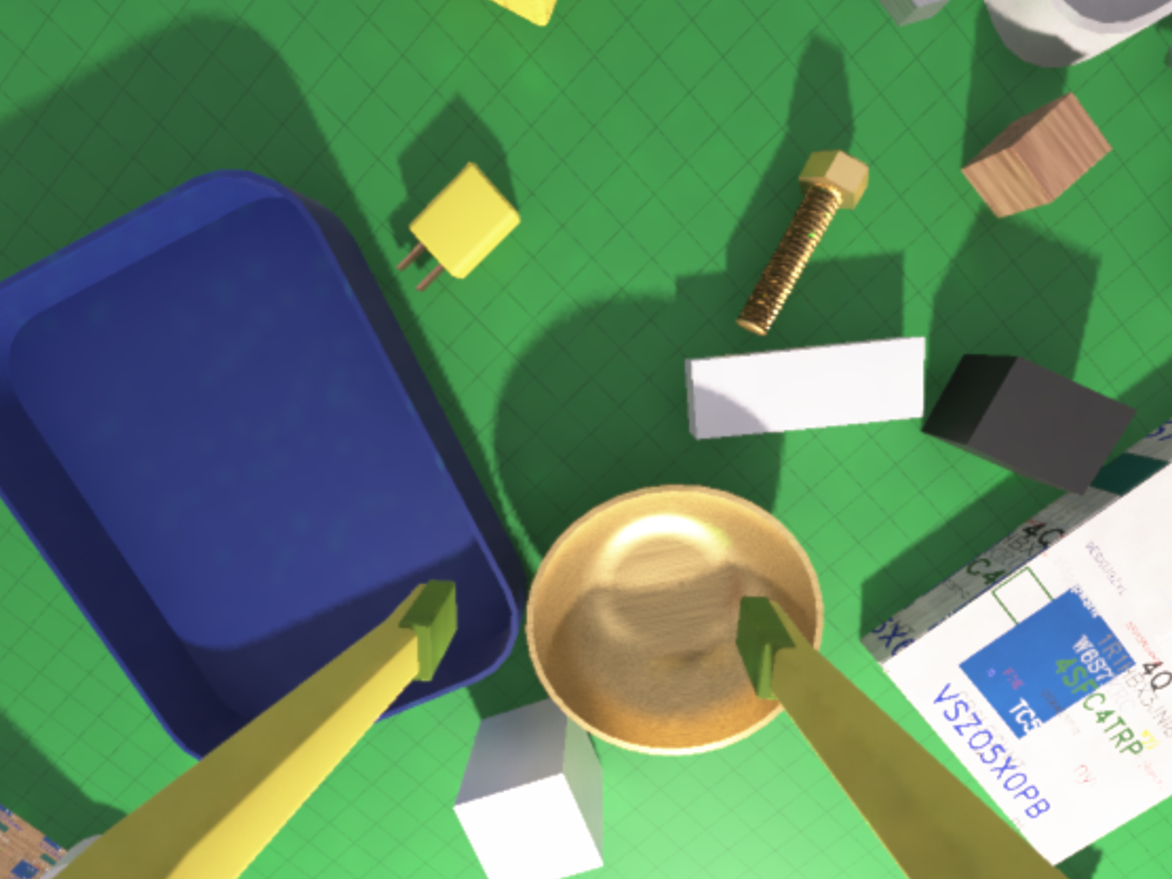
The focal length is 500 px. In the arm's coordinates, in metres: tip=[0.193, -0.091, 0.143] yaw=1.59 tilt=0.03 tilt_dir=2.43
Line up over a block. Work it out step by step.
Block: at (806, 386)
Where the gripper would land: (597, 513)
Gap right in the image ≈ 0.094 m
Gap up in the image ≈ 0.059 m
Image right, in the arm's axes = (cos(yaw), sin(yaw)) = (cos(1.59), sin(1.59)) = (-0.019, 1.000)
Image up, in the arm's axes = (-sin(yaw), cos(yaw)) = (-1.000, -0.019)
Move = gap right · image right + gap up · image up = 0.094 · (-0.019, 1.000) + 0.059 · (-1.000, -0.019) = (-0.061, 0.093) m
Goal = tip + move = (0.193, -0.091) + (-0.061, 0.093) = (0.132, 0.002) m
Distance to move = √((-0.061)² + 0.093²) = 0.111 m
Lined up already (within 0.02 m)? 0.111 ≥ 0.02, so no
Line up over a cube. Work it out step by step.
Cube: at (1038, 157)
Where the gripper would land: (597, 513)
Gap right in the image ≈ 0.173 m
Gap up in the image ≈ 0.157 m
Image right, in the arm's axes = (cos(yaw), sin(yaw)) = (cos(1.59), sin(1.59)) = (-0.019, 1.000)
Image up, in the arm's axes = (-sin(yaw), cos(yaw)) = (-1.000, -0.019)
Move = gap right · image right + gap up · image up = 0.173 · (-0.019, 1.000) + 0.157 · (-1.000, -0.019) = (-0.160, 0.170) m
Goal = tip + move = (0.193, -0.091) + (-0.160, 0.170) = (0.033, 0.079) m
Distance to move = √((-0.160)² + 0.170²) = 0.233 m
Lined up already (within 0.02 m)? 0.233 ≥ 0.02, so no
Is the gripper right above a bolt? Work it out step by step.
Bolt: at (825, 192)
Where the gripper would land: (597, 513)
Gap right in the image ≈ 0.093 m
Gap up in the image ≈ 0.143 m
Image right, in the arm's axes = (cos(yaw), sin(yaw)) = (cos(1.59), sin(1.59)) = (-0.019, 1.000)
Image up, in the arm's axes = (-sin(yaw), cos(yaw)) = (-1.000, -0.019)
Move = gap right · image right + gap up · image up = 0.093 · (-0.019, 1.000) + 0.143 · (-1.000, -0.019) = (-0.145, 0.090) m
Goal = tip + move = (0.193, -0.091) + (-0.145, 0.090) = (0.048, -0.001) m
Distance to move = √((-0.145)² + 0.090²) = 0.171 m
Lined up (within 0.02 m)? 0.171 ≥ 0.02, so no
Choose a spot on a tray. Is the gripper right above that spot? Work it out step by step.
Tray: at (226, 452)
Where the gripper would land: (597, 513)
Gap right in the image ≈ -0.192 m
Gap up in the image ≈ 0.011 m
Image right, in the arm's axes = (cos(yaw), sin(yaw)) = (cos(1.59), sin(1.59)) = (-0.019, 1.000)
Image up, in the arm's axes = (-sin(yaw), cos(yaw)) = (-1.000, -0.019)
Move = gap right · image right + gap up · image up = -0.192 · (-0.019, 1.000) + 0.011 · (-1.000, -0.019) = (-0.007, -0.192) m
Goal = tip + move = (0.193, -0.091) + (-0.007, -0.192) = (0.186, -0.283) m
Distance to move = √((-0.007)² + (-0.192)²) = 0.192 m
Lined up (within 0.02 m)? 0.192 ≥ 0.02, so no
